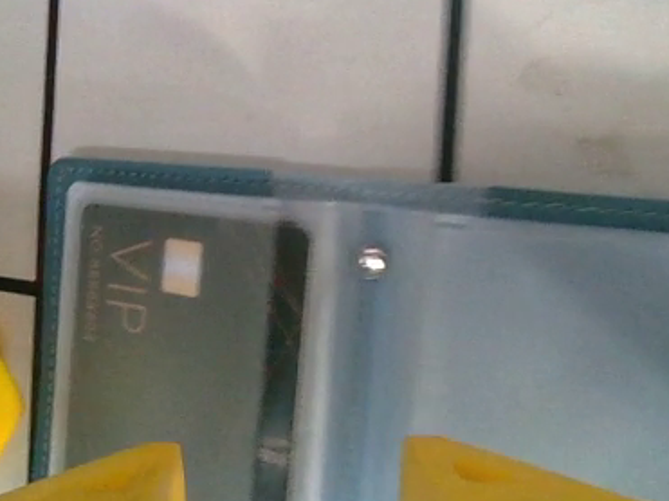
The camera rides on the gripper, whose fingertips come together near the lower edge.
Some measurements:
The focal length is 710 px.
> How far ahead along the tool axis is the dark card marked VIP at column 170, row 373 from the TCP?
approximately 5.0 cm
> Can you confirm the dark card marked VIP at column 170, row 373 lies to the right of the end effector? Yes or no?
no
